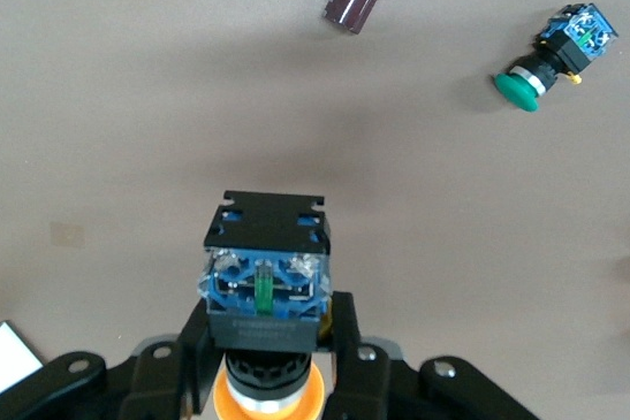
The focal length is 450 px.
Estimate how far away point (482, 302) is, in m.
0.413
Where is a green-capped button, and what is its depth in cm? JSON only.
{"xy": [548, 62], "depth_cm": 32.0}
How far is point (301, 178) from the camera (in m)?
0.373
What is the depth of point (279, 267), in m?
0.125
